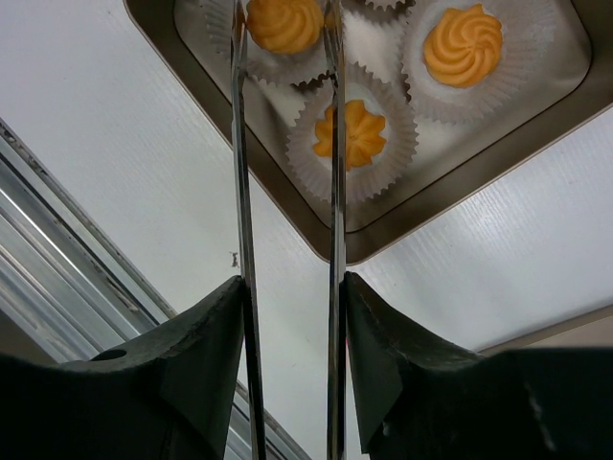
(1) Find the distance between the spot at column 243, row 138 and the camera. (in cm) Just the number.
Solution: 22.1
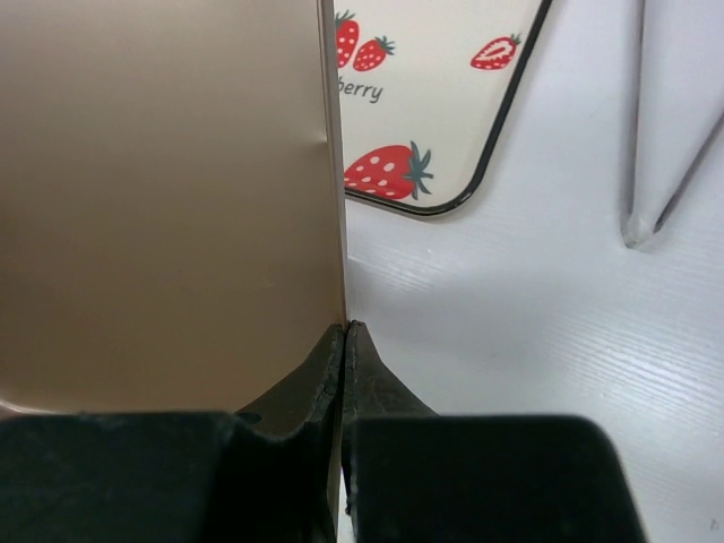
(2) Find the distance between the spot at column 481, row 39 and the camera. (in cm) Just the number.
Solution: 38.9
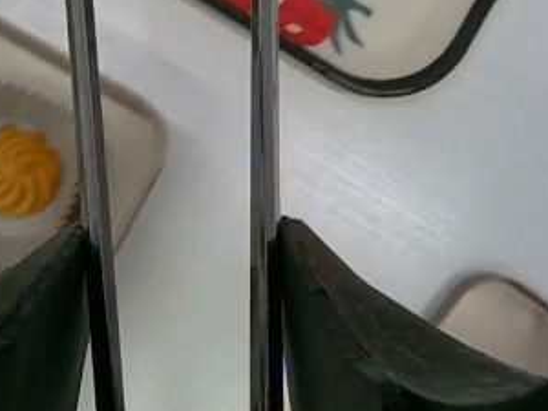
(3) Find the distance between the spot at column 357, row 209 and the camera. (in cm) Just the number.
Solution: 34.7
